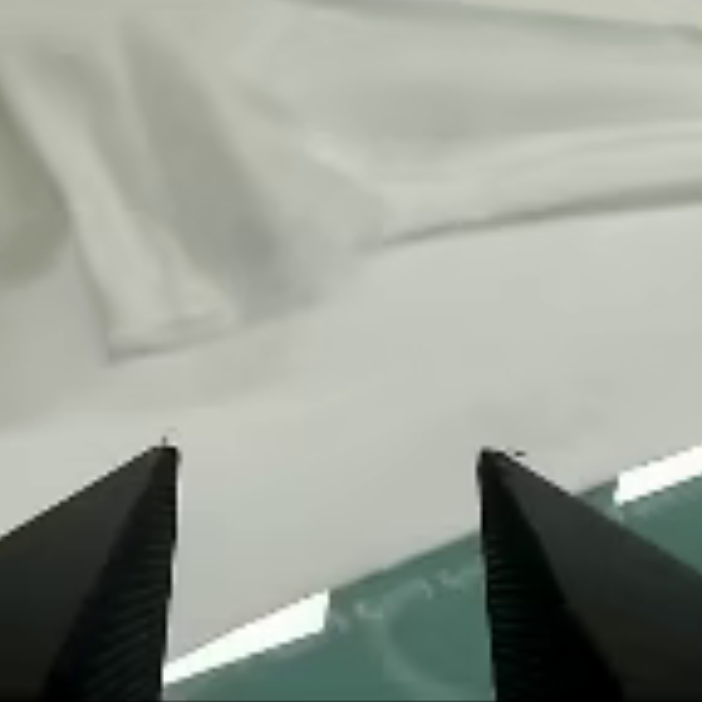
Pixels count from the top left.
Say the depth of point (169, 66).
21.7 cm
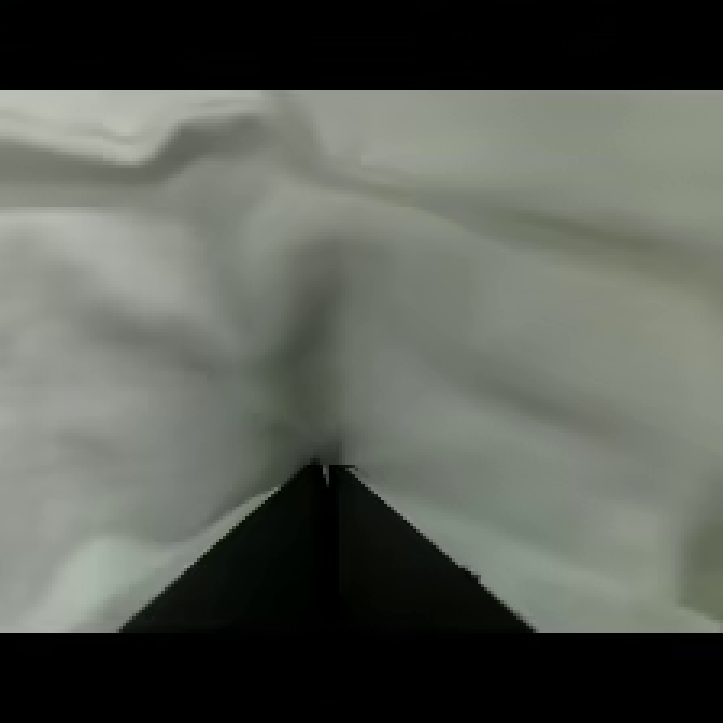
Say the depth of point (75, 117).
13.8 cm
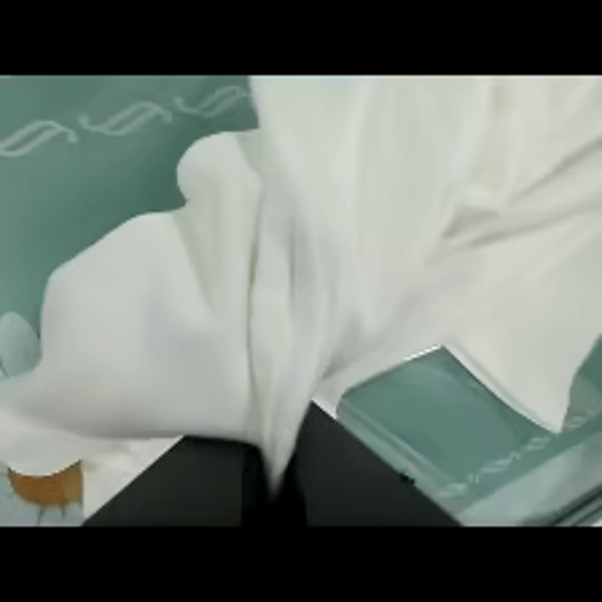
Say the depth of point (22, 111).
21.0 cm
